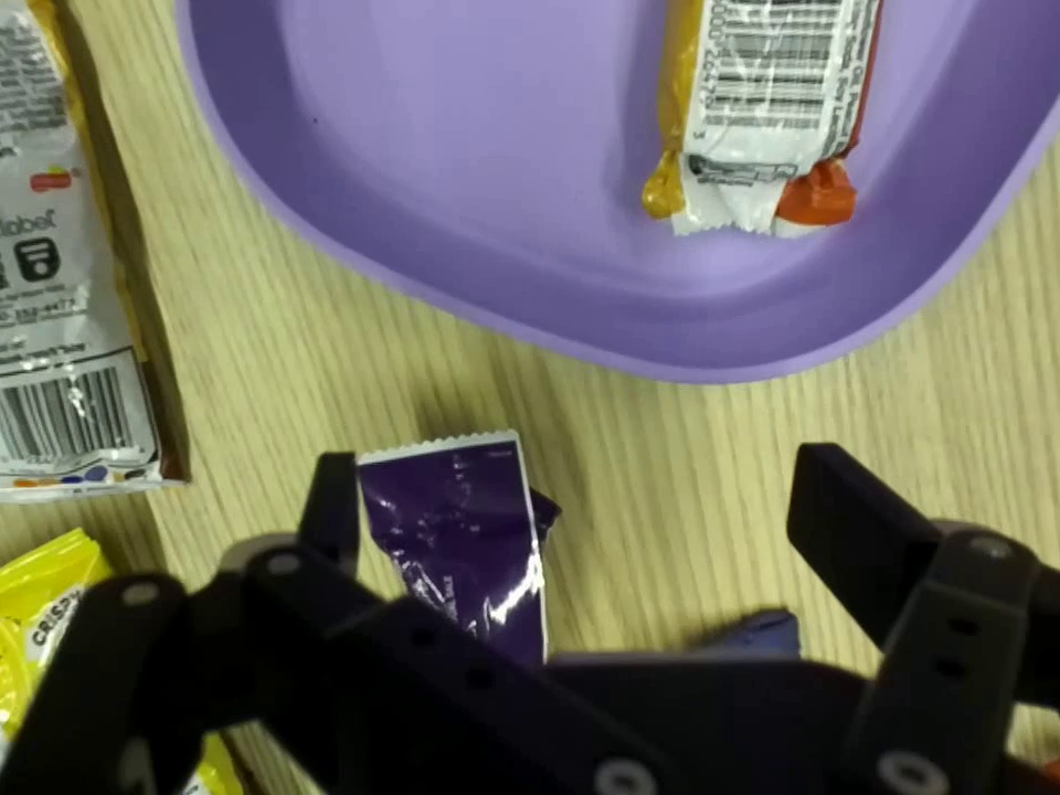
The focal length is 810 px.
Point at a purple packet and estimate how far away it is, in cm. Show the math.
Position in the image: (447, 504)
Edges: (398, 570), (539, 542)
Apparent size = sqrt((539 - 398)^2 + (570 - 542)^2) = 144 px
True size: about 3.5 cm
Distance = focal length * true size / apparent size = 810 * 3.5 / 144 = 19.7 cm
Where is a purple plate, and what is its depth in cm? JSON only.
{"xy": [433, 125], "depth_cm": 20.1}
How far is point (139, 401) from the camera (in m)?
0.21
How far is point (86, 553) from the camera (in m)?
0.22
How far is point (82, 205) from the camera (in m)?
0.20
